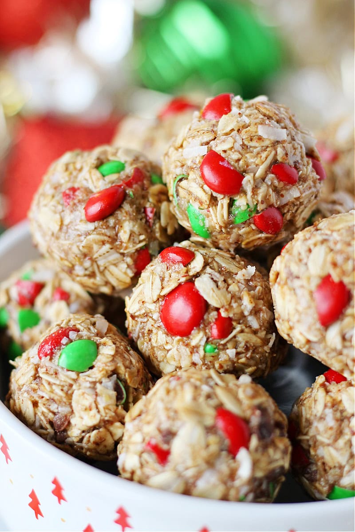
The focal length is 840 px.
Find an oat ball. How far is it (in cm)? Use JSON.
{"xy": [207, 438], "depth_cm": 16.7}
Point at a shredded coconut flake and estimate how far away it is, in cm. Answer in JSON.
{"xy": [244, 463], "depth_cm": 16.6}
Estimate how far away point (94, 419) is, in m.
0.183
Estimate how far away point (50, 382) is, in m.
0.188
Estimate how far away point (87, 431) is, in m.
0.184
